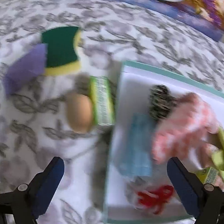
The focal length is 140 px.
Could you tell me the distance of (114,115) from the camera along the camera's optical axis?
0.18 metres

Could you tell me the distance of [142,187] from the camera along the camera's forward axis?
177 mm

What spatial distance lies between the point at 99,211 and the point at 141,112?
0.522ft

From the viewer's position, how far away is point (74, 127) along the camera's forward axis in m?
0.17

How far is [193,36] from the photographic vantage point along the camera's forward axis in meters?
0.34

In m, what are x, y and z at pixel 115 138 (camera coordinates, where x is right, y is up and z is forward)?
(0.004, -0.038, 0.194)

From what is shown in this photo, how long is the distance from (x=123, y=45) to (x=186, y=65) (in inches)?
5.87

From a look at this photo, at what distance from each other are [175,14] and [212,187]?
18.68 inches

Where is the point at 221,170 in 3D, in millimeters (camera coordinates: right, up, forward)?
(174, -91, 158)

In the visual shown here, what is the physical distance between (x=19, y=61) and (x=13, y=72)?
0.02 meters

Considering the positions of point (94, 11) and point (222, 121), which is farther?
point (94, 11)

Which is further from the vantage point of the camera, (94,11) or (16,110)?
(94,11)

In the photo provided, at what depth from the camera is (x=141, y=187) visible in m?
0.18

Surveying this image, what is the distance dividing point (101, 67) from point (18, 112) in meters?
0.16

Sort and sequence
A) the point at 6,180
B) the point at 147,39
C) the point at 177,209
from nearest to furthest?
the point at 6,180 → the point at 177,209 → the point at 147,39

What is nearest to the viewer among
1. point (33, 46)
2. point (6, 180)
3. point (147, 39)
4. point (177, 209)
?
point (6, 180)

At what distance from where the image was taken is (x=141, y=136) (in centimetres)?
17.6

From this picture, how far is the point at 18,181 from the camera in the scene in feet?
0.50

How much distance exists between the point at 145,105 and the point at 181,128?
0.10 meters

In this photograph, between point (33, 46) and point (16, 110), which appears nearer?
point (16, 110)

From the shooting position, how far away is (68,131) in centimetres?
19.1

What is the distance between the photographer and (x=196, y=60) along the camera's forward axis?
0.954 feet

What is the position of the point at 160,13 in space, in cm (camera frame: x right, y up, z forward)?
(15.0, 31.6, 34.7)
